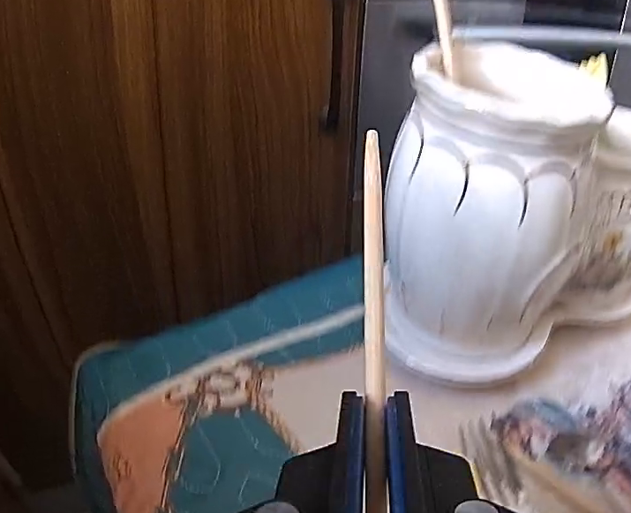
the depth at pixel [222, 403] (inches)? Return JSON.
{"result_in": 9.9}

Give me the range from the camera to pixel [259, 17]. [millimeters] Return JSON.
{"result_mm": 419}

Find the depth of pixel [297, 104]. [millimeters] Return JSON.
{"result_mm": 482}

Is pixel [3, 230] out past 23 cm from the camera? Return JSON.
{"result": true}

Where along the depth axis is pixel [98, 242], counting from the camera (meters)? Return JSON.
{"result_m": 0.471}

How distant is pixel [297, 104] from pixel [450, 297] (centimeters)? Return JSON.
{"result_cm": 30.8}

